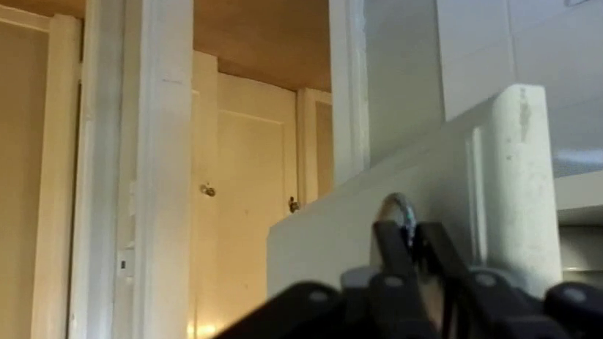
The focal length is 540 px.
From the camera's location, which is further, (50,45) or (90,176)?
(50,45)

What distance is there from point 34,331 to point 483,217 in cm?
284.5

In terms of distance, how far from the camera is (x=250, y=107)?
3.469 metres

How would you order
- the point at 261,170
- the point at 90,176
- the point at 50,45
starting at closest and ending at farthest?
the point at 90,176, the point at 50,45, the point at 261,170

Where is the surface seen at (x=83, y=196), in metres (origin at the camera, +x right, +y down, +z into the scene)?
(-0.732, 0.093, 1.827)

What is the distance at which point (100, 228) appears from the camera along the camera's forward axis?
1.810 m

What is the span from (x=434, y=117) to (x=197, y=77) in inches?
103.89

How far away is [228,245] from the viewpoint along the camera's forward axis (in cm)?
318.2

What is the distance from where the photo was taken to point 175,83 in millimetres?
1707

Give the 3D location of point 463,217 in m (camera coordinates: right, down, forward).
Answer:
(0.052, 0.015, 0.170)

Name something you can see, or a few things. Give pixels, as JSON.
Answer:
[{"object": "door", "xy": [319, 241]}]

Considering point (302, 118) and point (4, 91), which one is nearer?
point (4, 91)

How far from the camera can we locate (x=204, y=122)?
10.523ft

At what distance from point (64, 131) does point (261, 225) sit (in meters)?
1.244

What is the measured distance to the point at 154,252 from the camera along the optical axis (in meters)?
1.552

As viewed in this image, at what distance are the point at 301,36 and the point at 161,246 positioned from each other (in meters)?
1.739

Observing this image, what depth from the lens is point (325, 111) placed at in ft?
12.272

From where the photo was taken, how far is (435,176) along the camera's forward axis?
18.6 centimetres
